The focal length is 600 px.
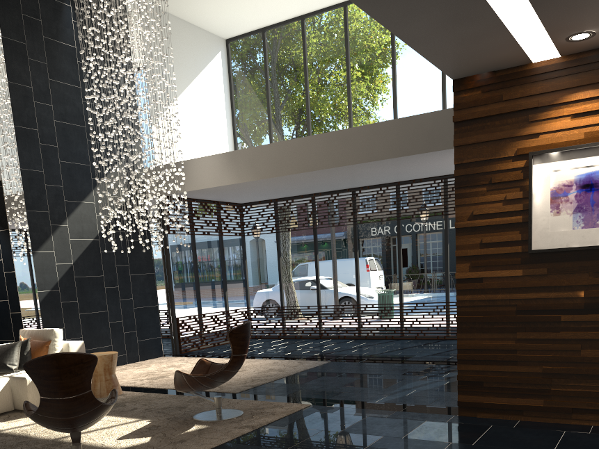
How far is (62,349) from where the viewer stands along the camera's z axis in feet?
23.3

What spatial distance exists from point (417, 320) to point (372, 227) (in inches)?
75.3

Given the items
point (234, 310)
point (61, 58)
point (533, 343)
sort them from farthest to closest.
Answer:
point (234, 310), point (61, 58), point (533, 343)

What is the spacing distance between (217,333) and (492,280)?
24.9 ft

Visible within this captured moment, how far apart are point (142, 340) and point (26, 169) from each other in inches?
125

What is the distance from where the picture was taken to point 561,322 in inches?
186

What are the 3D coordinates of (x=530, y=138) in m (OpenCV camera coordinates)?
(1.79, -0.64, 4.96)

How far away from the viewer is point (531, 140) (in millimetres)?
4950

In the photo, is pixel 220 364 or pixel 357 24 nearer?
pixel 220 364

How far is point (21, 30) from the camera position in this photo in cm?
916

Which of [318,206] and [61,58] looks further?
[318,206]

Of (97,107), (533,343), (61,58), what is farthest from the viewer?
(61,58)

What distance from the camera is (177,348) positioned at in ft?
35.3

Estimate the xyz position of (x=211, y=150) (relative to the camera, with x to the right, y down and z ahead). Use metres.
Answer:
(-1.70, -1.37, 12.40)

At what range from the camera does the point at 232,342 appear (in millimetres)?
5461

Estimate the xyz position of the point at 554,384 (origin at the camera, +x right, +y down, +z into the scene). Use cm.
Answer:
(208, 127, 471)

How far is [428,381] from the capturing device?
22.3ft

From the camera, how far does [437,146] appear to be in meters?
8.40

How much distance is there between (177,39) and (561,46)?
8522mm

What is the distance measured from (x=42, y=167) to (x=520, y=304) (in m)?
7.01

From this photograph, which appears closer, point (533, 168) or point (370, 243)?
point (533, 168)

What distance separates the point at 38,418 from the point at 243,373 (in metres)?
4.28

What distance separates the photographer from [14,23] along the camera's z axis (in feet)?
29.8
